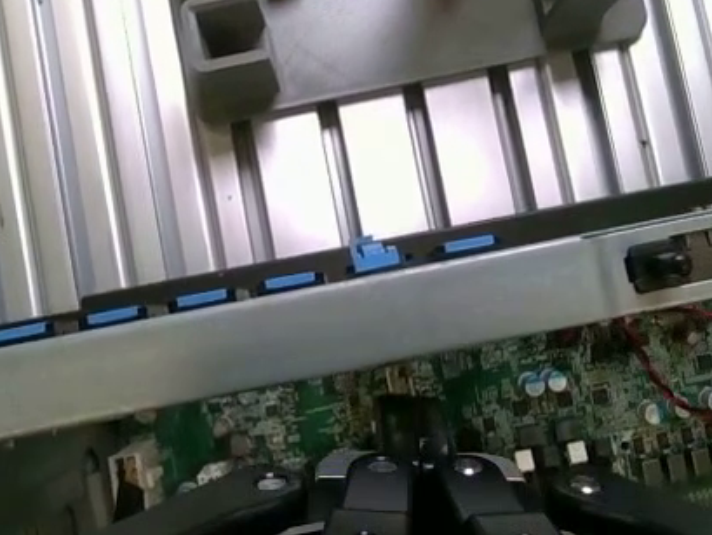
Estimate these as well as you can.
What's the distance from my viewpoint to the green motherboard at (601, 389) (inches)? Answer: 11.1
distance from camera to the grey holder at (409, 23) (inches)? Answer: 11.8
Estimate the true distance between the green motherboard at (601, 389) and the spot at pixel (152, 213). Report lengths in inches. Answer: 8.1
